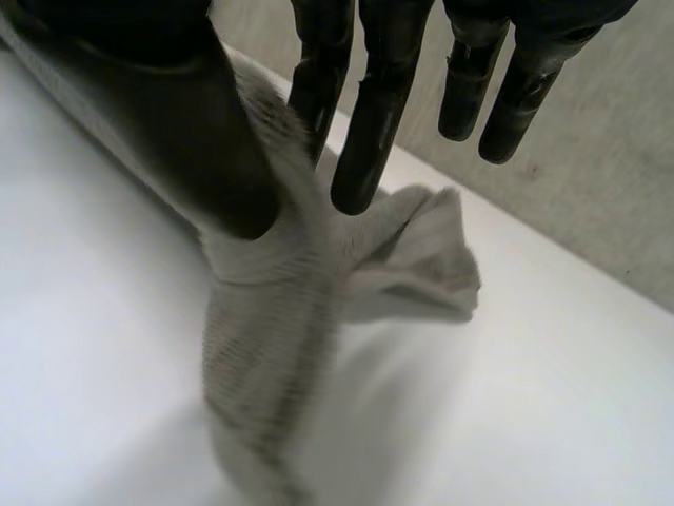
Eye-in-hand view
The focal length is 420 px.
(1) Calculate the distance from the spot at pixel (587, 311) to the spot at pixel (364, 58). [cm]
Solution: Somewhere around 54.5 cm.
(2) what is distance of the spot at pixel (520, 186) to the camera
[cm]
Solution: Roughly 64.2 cm.
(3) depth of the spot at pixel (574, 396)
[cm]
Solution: It's about 37.6 cm away.
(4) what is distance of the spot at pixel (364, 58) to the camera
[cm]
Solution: Roughly 74.2 cm from the viewpoint.
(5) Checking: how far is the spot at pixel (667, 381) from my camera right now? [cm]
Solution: 43.3 cm, roughly.
